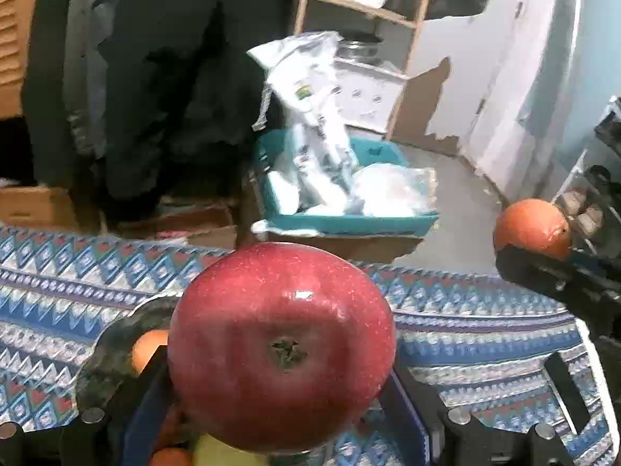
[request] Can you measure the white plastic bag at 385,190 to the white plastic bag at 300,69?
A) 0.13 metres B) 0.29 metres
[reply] B) 0.29 metres
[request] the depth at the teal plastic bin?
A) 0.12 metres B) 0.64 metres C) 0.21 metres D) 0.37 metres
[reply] B) 0.64 metres
